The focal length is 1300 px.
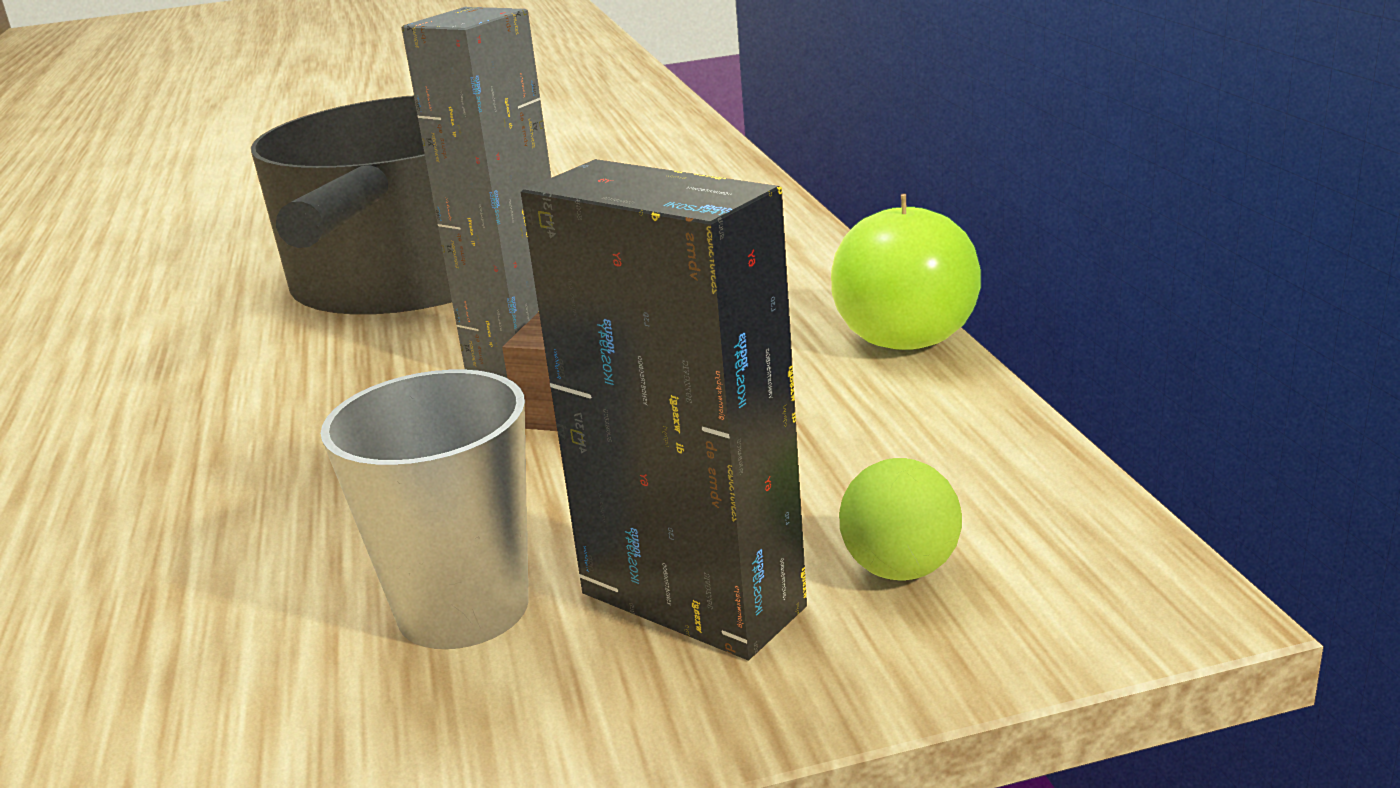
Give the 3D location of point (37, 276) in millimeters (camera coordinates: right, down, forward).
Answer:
(-471, -84, 928)

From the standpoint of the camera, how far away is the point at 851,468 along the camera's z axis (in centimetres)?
59.0

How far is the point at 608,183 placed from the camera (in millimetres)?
442

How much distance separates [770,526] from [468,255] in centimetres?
28.0

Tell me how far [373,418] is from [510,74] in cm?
21.8

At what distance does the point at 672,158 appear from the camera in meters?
1.054

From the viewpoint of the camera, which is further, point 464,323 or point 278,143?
point 278,143

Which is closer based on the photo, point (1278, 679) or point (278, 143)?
point (1278, 679)

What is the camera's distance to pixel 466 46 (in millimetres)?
613

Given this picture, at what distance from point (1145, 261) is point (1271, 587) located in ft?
0.948

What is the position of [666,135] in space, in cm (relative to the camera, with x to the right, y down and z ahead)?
(-2.9, -22.1, 111.8)

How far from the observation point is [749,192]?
0.421m

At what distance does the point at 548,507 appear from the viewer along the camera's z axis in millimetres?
583

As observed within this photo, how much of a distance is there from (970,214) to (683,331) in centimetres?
108.9

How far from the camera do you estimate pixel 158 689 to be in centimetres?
48.9

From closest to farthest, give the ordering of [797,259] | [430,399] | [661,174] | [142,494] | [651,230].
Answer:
[651,230], [661,174], [430,399], [142,494], [797,259]

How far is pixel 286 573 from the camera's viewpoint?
0.553m
